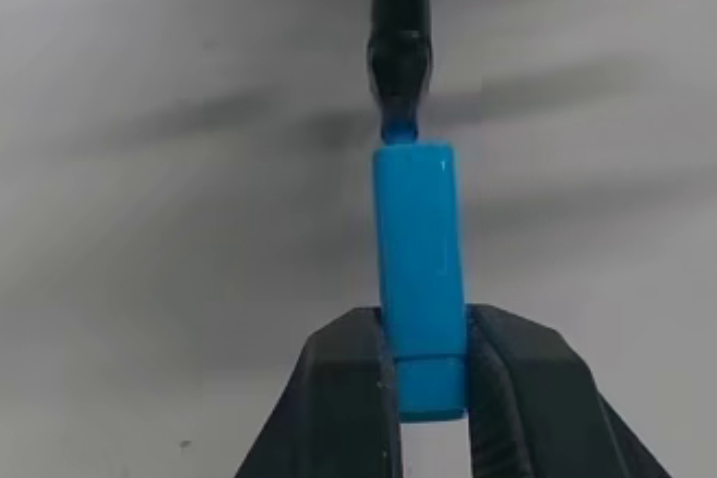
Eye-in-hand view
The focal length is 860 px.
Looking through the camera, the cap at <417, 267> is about 10.1 centimeters away.
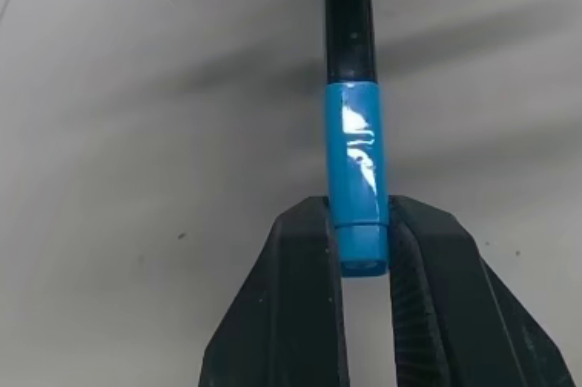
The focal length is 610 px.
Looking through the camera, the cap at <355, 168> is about 10.1 centimeters away.
